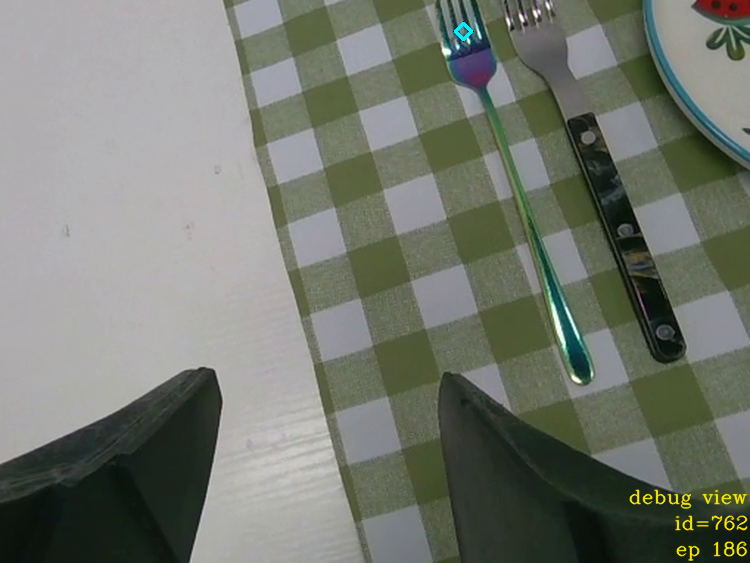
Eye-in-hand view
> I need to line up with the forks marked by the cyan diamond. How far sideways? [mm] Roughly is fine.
right 63mm
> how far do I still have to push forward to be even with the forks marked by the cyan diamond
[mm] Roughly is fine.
217mm
